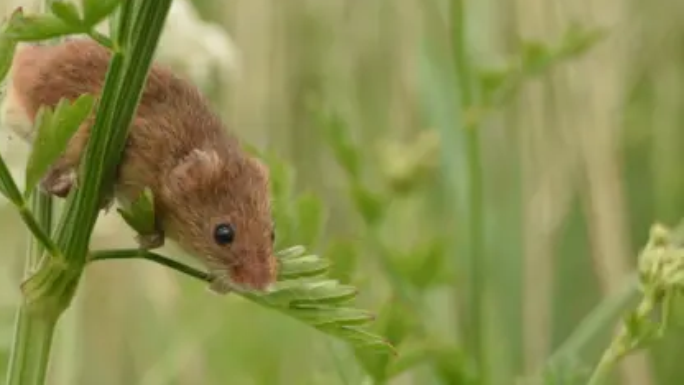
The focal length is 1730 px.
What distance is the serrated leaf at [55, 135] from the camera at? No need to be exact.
0.27 m

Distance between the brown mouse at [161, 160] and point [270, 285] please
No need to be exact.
0.03 m

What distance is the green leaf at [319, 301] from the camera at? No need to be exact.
0.28 m

